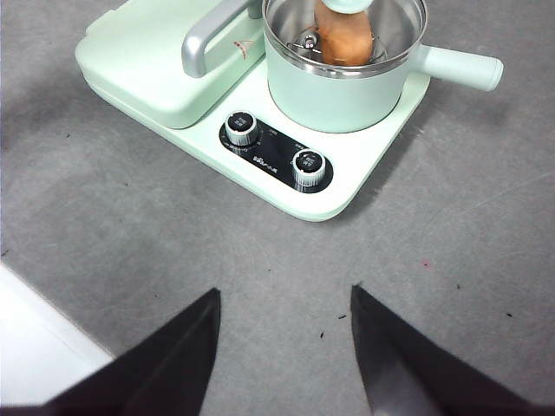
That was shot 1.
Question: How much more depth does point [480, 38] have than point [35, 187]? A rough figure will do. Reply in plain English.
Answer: The additional distance from the camera to point [480, 38], beyond point [35, 187], is 4 inches.

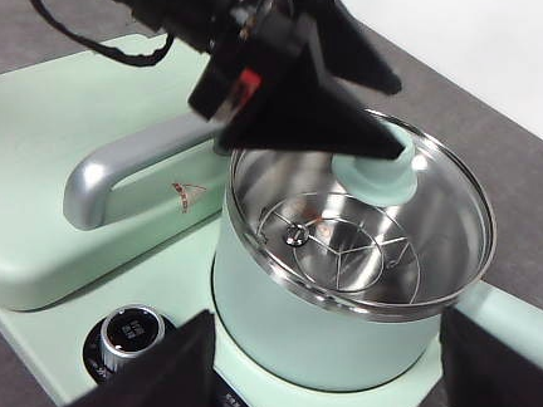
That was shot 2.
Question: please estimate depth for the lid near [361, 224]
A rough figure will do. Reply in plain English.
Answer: Seen from the camera, the lid near [361, 224] lies at a depth of 15 inches.

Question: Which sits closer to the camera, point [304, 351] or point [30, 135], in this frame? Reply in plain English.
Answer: Of point [304, 351] and point [30, 135], the camera is closer to point [304, 351].

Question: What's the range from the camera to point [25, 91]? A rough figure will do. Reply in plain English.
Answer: Measured from the camera, point [25, 91] is 16 inches away.

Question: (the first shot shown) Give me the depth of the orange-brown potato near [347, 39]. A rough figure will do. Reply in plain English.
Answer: The orange-brown potato near [347, 39] sits 15 inches from the camera.

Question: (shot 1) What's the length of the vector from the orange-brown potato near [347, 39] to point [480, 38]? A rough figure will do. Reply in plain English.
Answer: The real-world distance between the orange-brown potato near [347, 39] and point [480, 38] is approximately 12 inches.

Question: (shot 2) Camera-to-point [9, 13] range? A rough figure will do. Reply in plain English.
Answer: Point [9, 13] lies at roughly 25 inches from the camera.

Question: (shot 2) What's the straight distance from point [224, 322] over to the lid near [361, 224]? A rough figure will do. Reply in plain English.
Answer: Point [224, 322] and the lid near [361, 224] are 4 inches apart.

